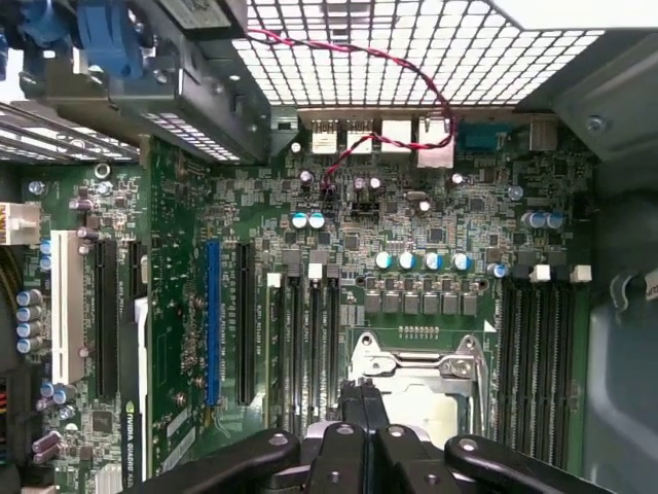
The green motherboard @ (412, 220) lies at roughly 9 inches from the camera.
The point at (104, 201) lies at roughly 9 inches from the camera.
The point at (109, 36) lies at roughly 4 inches from the camera.
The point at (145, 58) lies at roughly 5 inches from the camera.
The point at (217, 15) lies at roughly 3 inches from the camera.
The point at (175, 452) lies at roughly 7 inches from the camera.
